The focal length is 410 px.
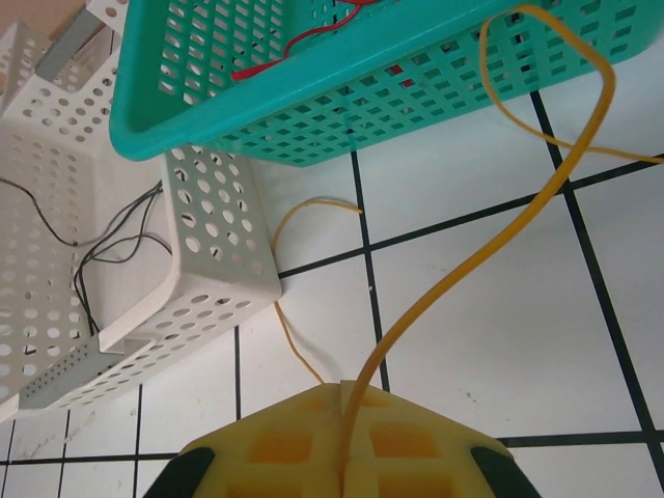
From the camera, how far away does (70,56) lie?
13.82 inches

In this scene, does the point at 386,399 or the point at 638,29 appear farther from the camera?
the point at 638,29

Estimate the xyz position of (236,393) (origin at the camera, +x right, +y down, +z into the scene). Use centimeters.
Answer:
(-5.9, 8.7, 25.2)

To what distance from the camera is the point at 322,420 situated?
0.236 ft

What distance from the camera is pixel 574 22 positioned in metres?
0.138

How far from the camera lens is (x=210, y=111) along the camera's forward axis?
0.153m

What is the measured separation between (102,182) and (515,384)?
413mm

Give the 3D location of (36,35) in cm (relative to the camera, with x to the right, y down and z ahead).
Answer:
(-32.4, -23.9, 44.6)

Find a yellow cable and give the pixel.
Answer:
(467, 268)

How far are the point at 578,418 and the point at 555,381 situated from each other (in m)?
0.015

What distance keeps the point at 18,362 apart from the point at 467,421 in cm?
30.7

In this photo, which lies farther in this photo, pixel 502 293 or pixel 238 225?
pixel 238 225

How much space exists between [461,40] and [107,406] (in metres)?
0.346

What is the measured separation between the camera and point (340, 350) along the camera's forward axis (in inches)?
8.64

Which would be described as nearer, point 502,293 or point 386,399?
point 386,399

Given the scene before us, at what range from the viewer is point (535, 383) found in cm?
16.6

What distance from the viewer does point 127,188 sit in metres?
0.380

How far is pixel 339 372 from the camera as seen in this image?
21.7 cm
